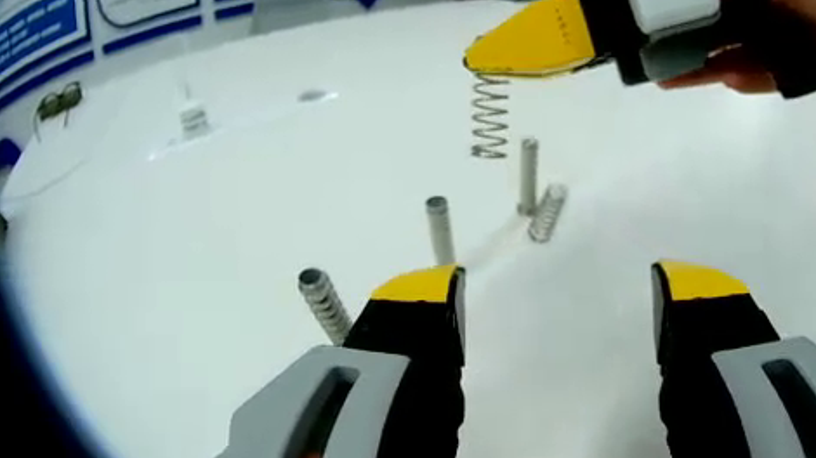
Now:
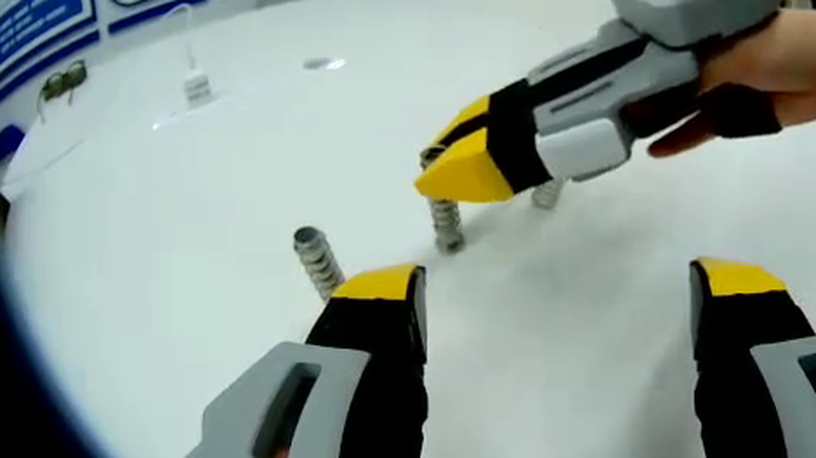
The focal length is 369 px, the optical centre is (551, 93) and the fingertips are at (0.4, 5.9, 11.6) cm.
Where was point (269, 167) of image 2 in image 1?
[269, 202]
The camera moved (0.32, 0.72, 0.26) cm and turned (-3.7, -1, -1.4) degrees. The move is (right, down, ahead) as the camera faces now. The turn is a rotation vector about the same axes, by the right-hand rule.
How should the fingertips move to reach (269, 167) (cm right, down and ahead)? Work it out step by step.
In image 1: (269, 202)
Lens distortion: too large to triangulate
Depth by eye ≈ 22.6 cm
Right of the camera ≈ -22.4 cm
Down from the camera ≈ 5.9 cm
Offset = (right, down, depth) - fingertips = (-22.4, 5.9, 22.6) - (0.4, 5.9, 11.6) = (-22.8, 0.0, 11.0) cm
Between the fingers? no
